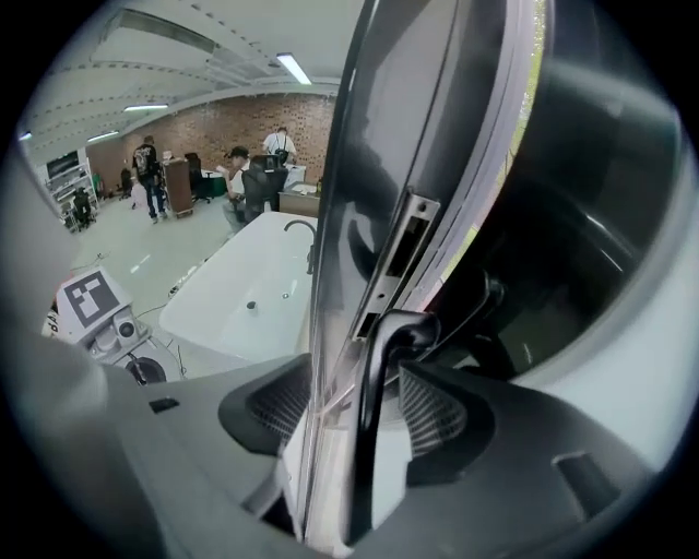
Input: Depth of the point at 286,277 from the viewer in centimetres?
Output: 94 centimeters
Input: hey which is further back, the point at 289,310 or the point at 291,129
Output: the point at 291,129
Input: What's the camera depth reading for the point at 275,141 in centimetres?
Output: 276 centimeters
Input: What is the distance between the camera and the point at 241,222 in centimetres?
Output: 221 centimeters
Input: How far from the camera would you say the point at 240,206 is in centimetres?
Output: 219 centimeters
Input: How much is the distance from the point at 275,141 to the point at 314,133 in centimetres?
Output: 85 centimeters
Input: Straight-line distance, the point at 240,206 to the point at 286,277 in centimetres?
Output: 217 centimeters
